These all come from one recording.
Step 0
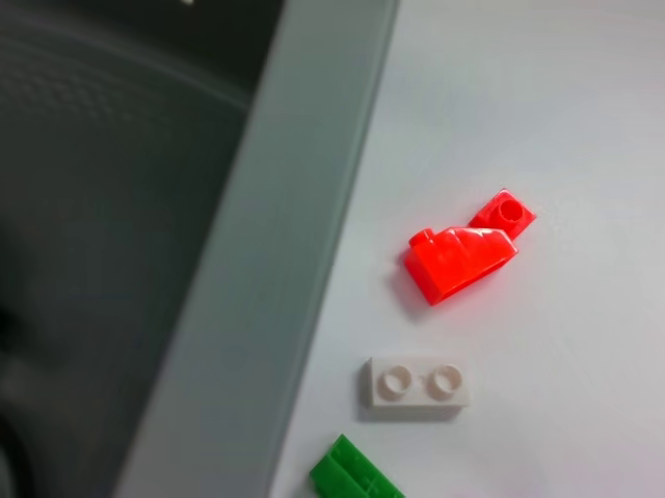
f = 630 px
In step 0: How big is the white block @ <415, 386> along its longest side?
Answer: Approximately 31 mm.
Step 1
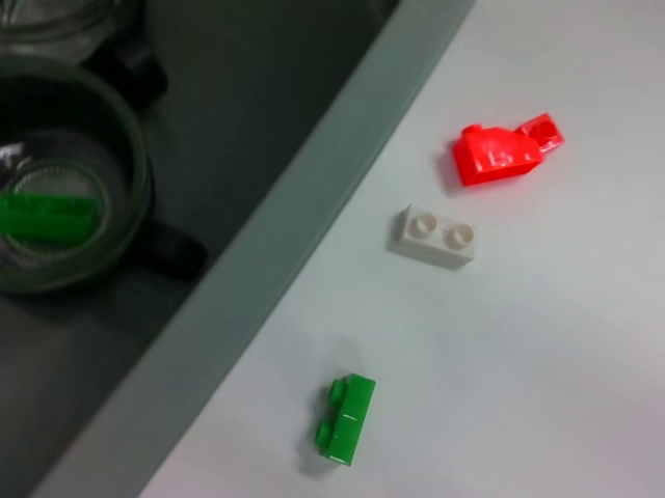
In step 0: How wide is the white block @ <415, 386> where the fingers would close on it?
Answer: Approximately 17 mm.
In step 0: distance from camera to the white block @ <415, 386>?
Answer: Approximately 200 mm.
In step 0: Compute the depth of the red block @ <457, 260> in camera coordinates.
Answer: Approximately 212 mm.
